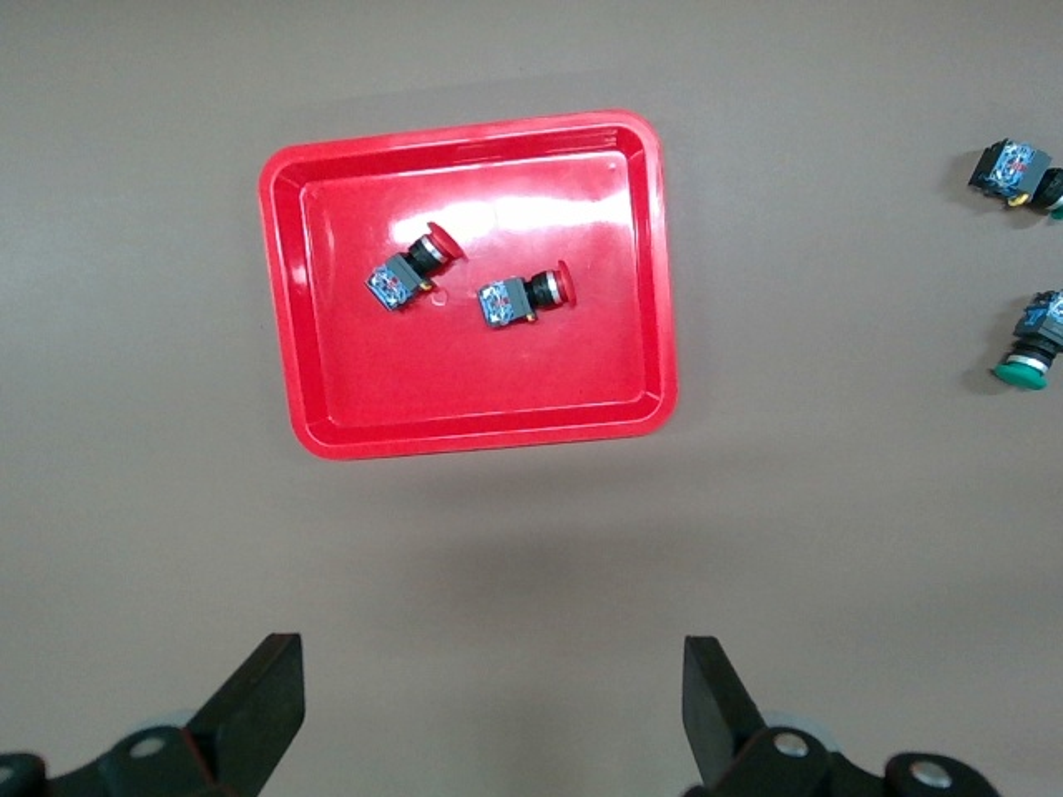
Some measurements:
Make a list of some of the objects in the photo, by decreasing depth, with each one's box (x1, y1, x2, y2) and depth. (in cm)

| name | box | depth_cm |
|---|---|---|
| red plastic tray | [259, 111, 678, 458] | 54.2 |
| small motor with red cap | [367, 222, 463, 310] | 53.3 |
| small motor with red cap | [477, 261, 575, 327] | 53.1 |

